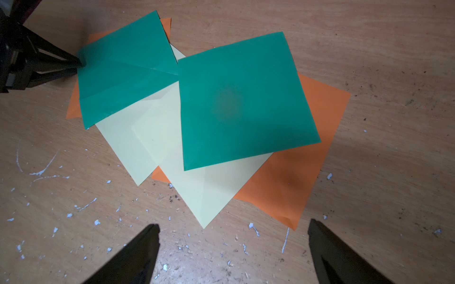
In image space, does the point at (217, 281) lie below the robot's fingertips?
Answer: Yes.
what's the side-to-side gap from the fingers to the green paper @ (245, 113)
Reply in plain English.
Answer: Laterally, the green paper @ (245, 113) lies away from the gripper tips by 0.021 m right.
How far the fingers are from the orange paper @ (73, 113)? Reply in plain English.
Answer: The orange paper @ (73, 113) lies roughly 0.359 m from the fingertips.
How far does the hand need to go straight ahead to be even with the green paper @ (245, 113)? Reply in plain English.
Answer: Ignoring sideways offset, the green paper @ (245, 113) is ahead of the fingertips along the gripper's pointing direction by 0.167 m.
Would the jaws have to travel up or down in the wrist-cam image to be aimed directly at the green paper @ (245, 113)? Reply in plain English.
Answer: In the camera picture, the jaws need to travel toward the green paper @ (245, 113) by going up.
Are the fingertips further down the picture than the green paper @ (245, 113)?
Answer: Yes.
